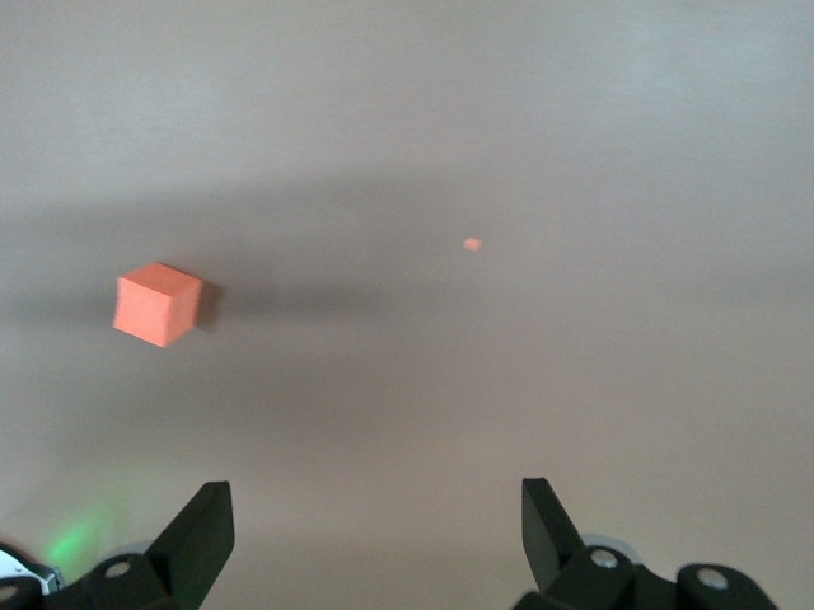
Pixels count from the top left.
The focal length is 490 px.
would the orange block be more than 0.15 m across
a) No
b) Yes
a
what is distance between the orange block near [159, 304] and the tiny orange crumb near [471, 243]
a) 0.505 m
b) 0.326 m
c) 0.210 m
b
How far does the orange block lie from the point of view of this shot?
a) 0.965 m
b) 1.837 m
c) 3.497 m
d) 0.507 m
d
